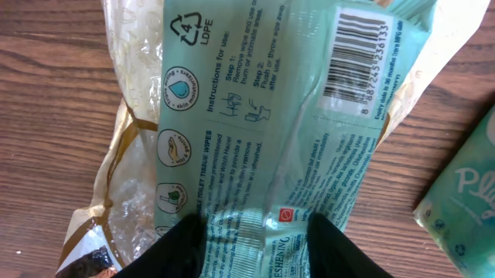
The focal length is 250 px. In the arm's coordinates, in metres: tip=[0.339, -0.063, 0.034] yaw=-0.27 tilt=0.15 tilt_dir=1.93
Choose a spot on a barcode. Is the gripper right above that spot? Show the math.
Barcode: at (360, 62)
Going straight down, the gripper lands at: (246, 228)
Offset right in the image: about 0.034 m
Offset up in the image: about 0.060 m
Image right, in the arm's axes = (cos(yaw), sin(yaw)) = (cos(-0.27), sin(-0.27)) = (0.964, -0.267)
Image up, in the arm's axes = (-sin(yaw), cos(yaw)) = (0.267, 0.964)
Move = offset right * image right + offset up * image up = 0.034 * (0.964, -0.267) + 0.060 * (0.267, 0.964) = (0.049, 0.049) m
New position = tip + move = (0.339, -0.063) + (0.049, 0.049) = (0.388, -0.014) m
Length of the move = sqrt(0.049^2 + 0.049^2) = 0.069 m
Lined up (within 0.02 m)? 0.069 >= 0.02, so no
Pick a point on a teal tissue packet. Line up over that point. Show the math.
Teal tissue packet: at (464, 208)
Going straight down, the gripper lands at: (246, 228)
Offset right in the image: about 0.091 m
Offset up in the image: about 0.001 m
Image right, in the arm's axes = (cos(yaw), sin(yaw)) = (cos(-0.27), sin(-0.27)) = (0.964, -0.267)
Image up, in the arm's axes = (-sin(yaw), cos(yaw)) = (0.267, 0.964)
Move = offset right * image right + offset up * image up = 0.091 * (0.964, -0.267) + 0.001 * (0.267, 0.964) = (0.088, -0.023) m
New position = tip + move = (0.339, -0.063) + (0.088, -0.023) = (0.427, -0.086) m
Length of the move = sqrt(0.088^2 + (-0.023)^2) = 0.091 m
Lined up already (within 0.02 m)? 0.091 >= 0.02, so no
